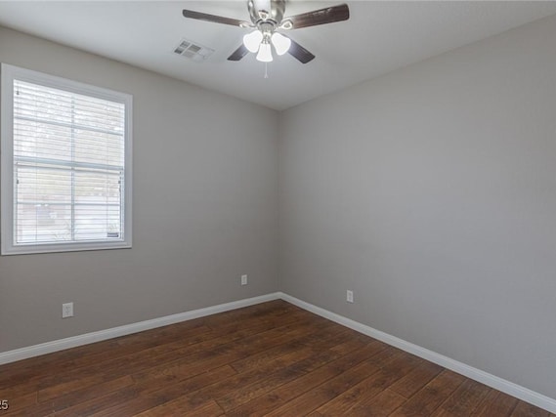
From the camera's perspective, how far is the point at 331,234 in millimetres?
3523

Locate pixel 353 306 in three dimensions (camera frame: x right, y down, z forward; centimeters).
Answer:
(82, 108, 327)

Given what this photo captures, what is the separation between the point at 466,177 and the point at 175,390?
2.79 meters

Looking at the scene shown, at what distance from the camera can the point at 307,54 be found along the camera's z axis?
7.08 feet

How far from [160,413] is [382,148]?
288cm

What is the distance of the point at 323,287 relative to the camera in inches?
142

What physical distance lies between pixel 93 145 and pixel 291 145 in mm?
2358

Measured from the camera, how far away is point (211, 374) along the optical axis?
2278 mm

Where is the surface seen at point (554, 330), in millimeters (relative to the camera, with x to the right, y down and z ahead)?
(1859, 823, 2059)

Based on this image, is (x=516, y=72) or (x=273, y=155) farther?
(x=273, y=155)

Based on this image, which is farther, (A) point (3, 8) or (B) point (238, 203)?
(B) point (238, 203)

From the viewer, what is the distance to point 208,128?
347 cm

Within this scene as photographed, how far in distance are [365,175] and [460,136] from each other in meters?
0.92

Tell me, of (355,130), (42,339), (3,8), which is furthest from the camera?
(355,130)

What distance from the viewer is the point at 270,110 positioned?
13.4ft

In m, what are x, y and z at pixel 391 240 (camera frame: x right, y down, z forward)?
(1.12, 0.32, 2.96)

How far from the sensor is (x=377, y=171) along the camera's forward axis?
3.07 m

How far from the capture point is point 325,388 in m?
2.17

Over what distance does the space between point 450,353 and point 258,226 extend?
2.46 metres

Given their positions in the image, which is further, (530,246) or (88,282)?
(88,282)

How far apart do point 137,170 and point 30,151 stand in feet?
2.81

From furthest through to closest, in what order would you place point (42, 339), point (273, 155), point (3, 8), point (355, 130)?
point (273, 155) > point (355, 130) > point (42, 339) > point (3, 8)

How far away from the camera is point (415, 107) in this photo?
277 centimetres
